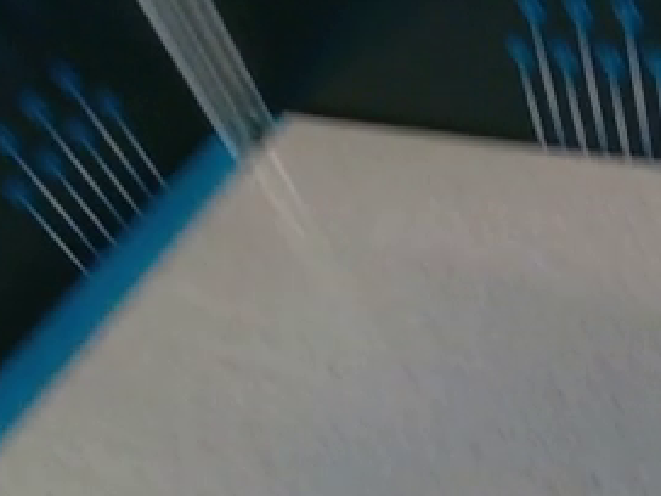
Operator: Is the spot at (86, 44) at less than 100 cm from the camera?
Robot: Yes
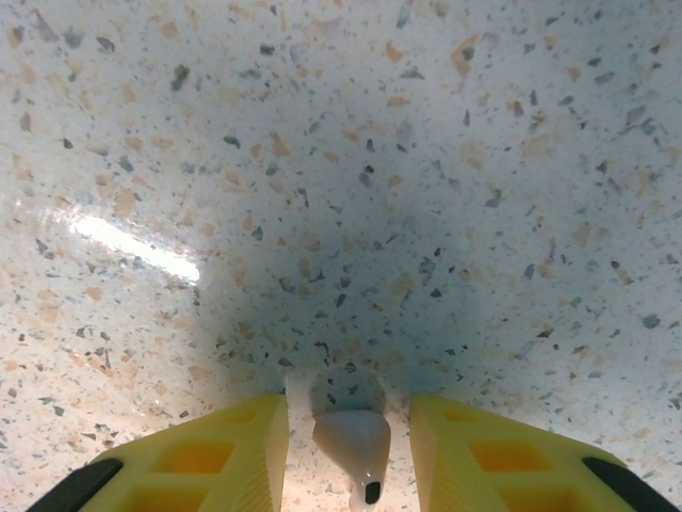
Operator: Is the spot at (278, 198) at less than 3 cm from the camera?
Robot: No
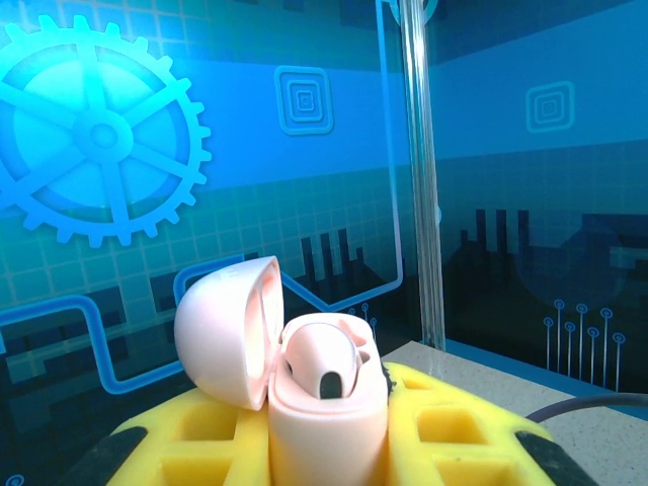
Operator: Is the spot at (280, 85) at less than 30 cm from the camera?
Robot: No
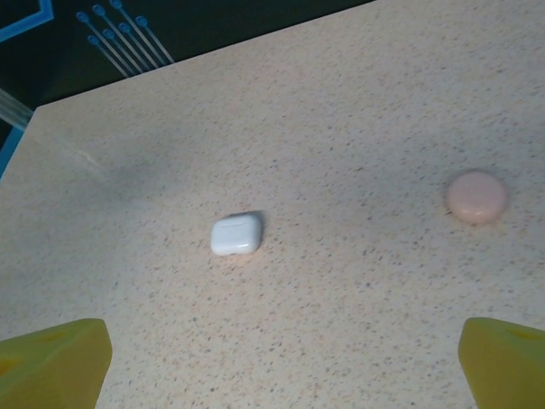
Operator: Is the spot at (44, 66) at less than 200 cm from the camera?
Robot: Yes
